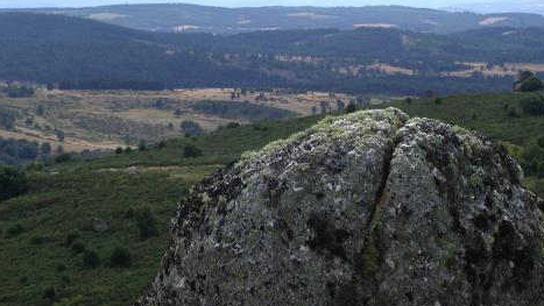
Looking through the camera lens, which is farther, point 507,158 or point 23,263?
point 23,263

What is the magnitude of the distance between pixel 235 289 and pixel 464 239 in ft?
15.4

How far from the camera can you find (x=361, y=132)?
16.9m

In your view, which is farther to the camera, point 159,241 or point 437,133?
point 159,241

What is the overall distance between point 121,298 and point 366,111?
154 feet

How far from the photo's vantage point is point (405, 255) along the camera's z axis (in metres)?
15.4

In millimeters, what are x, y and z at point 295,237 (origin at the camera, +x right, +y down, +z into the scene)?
(473, 1729, 15978)

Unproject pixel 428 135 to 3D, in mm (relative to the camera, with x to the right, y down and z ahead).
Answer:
(3283, -367, 16677)

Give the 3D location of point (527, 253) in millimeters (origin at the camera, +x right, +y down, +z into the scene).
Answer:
(5225, 2055, 16296)

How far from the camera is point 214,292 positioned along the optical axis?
16.3 meters

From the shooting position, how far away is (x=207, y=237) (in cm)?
1676

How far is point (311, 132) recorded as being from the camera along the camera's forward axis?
57.9 ft

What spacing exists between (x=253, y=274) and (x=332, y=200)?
2.20 meters

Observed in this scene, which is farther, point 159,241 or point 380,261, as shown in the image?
point 159,241

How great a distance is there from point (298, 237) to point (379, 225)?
164 centimetres

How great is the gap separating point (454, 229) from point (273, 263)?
3.67 m

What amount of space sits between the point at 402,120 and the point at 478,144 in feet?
5.65

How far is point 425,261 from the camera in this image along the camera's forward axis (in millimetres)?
15323

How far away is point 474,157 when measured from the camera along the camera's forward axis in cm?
1701

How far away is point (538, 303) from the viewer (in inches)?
642

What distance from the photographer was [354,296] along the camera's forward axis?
1543 cm
